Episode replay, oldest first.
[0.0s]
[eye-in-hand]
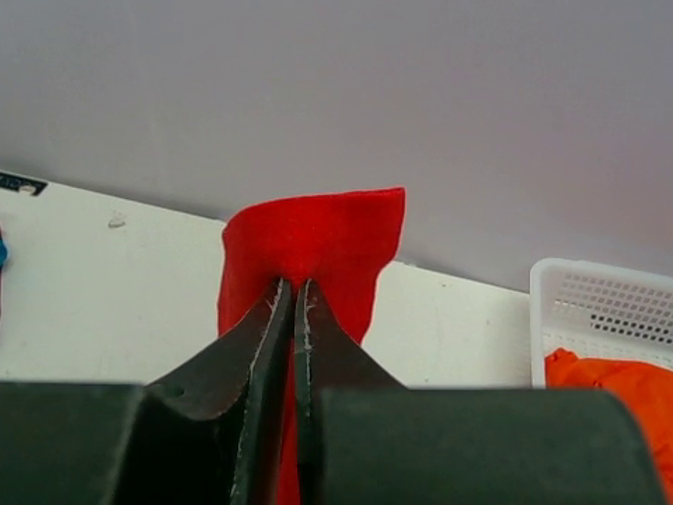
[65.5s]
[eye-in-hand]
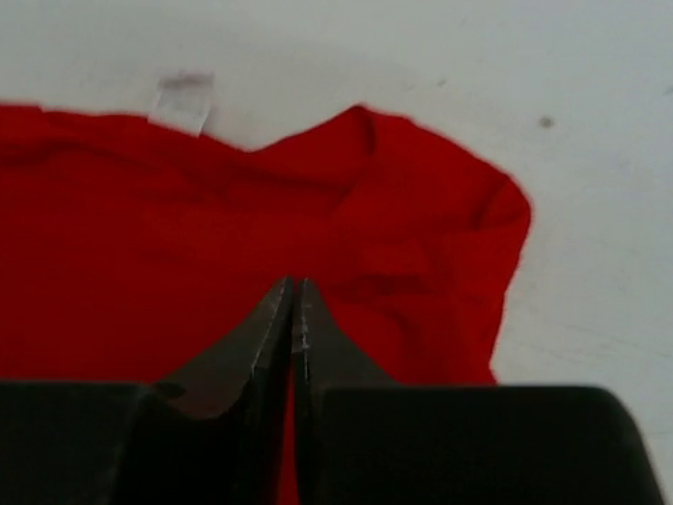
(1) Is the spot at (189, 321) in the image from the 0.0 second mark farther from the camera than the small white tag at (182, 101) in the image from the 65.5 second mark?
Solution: yes
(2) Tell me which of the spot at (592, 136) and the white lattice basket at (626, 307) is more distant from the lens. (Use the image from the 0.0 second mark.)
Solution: the white lattice basket at (626, 307)
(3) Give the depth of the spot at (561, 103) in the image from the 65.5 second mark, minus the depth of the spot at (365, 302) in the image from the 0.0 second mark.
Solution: 10.5 cm
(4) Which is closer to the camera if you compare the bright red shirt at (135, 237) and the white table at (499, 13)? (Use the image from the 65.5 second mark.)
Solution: the bright red shirt
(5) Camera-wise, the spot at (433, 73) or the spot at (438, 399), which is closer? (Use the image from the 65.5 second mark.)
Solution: the spot at (438, 399)
